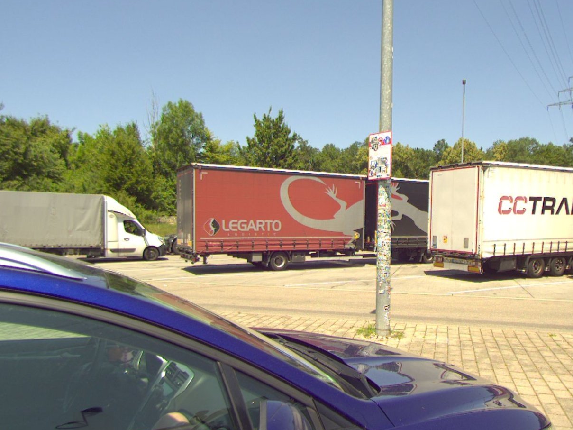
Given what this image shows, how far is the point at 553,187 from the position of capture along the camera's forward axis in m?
17.1

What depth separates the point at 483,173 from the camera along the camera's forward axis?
1515 centimetres

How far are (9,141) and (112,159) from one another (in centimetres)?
751

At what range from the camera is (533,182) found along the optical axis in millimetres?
16641

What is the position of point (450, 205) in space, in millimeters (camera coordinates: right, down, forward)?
(5916, -319, 16473)

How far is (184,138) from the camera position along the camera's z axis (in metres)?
45.7

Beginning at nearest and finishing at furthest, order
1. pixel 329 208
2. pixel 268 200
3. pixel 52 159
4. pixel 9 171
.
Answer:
pixel 268 200 → pixel 329 208 → pixel 9 171 → pixel 52 159

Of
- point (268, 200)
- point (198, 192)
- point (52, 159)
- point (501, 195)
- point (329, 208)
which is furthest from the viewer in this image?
point (52, 159)

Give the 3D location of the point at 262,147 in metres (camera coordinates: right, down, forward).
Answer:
(-2.13, -5.97, 44.22)

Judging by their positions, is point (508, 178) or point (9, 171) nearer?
point (508, 178)

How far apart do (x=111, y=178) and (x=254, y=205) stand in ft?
75.5

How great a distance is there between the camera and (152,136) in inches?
1676

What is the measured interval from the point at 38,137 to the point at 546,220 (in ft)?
129

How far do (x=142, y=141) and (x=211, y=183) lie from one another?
32.1m

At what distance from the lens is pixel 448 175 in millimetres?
16604

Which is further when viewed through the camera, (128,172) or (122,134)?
(122,134)

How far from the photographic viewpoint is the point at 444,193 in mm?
16729

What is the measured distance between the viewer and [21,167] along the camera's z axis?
38.2 meters

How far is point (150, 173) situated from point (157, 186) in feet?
14.0

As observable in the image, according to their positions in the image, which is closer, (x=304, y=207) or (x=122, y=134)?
(x=304, y=207)

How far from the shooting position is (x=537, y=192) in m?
16.7

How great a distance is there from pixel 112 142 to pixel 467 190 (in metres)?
31.0

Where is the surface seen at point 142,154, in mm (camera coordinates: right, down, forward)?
(-11426, -4626, 38795)
